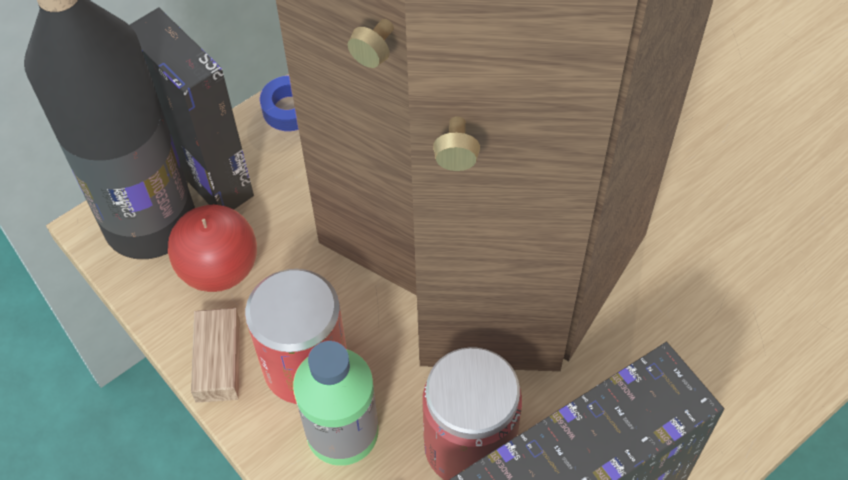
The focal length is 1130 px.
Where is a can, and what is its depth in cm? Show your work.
Position in the image: (291, 324)
Edge pixels: (255, 347), (341, 320)
Span in pixels = √((341 - 255)² + (347 - 320)²) = 90 px
Physical span ≈ 7.0 cm
Depth = focal length · physical span / span in pixels = 1130 · 7.0 / 90 = 87.9 cm
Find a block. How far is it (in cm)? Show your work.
Position in the image: (215, 355)
Edge pixels: (214, 400), (216, 309)
Span in pixels = √((216 - 214)² + (400 - 309)²) = 91 px
Physical span ≈ 8.0 cm
Depth = focal length · physical span / span in pixels = 1130 · 8.0 / 91 = 99.3 cm
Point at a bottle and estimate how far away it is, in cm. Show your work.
Position in the image: (337, 404)
Edge pixels: (298, 409), (374, 396)
Span in pixels = √((374 - 298)² + (409 - 396)²) = 77 px
Physical span ≈ 5.8 cm
Depth = focal length · physical span / span in pixels = 1130 · 5.8 / 77 = 85.1 cm
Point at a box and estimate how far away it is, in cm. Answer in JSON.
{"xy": [195, 111], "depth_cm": 92.8}
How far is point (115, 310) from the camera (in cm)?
101.0
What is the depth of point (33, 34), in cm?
83.3
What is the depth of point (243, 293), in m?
1.017
